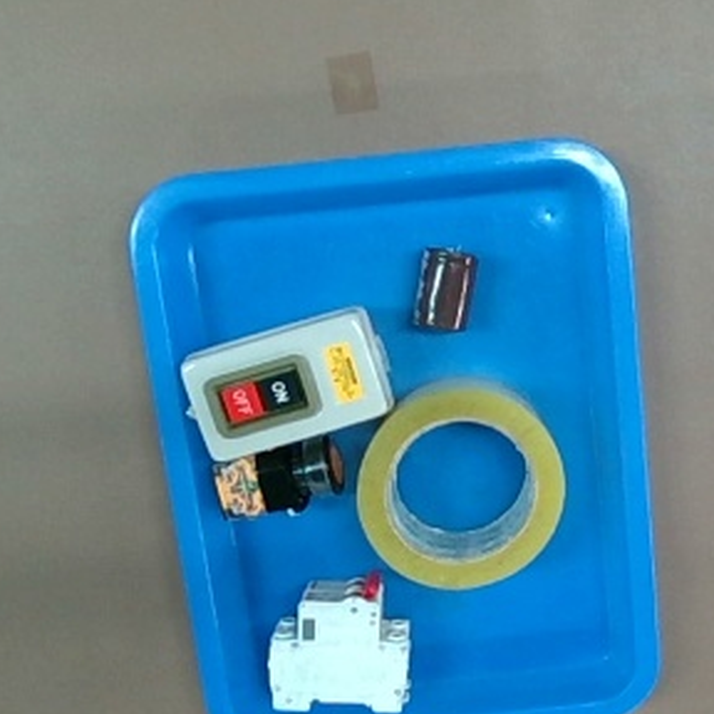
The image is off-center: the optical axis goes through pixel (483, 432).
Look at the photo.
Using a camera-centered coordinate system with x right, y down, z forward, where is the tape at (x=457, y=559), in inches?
(-0.6, 2.7, 20.7)
